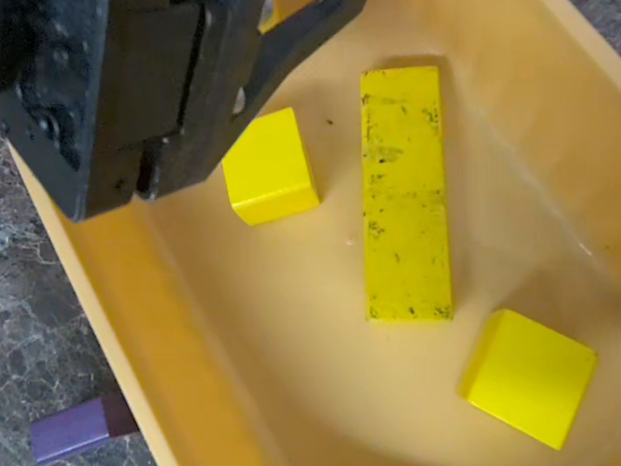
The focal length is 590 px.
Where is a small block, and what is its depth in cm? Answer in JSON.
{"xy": [271, 165], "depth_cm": 21.0}
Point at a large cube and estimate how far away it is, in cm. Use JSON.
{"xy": [530, 379], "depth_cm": 17.8}
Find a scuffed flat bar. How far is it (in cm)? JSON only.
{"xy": [407, 194], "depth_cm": 21.2}
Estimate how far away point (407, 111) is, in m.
0.22
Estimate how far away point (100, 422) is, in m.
0.21
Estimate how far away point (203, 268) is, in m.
0.24
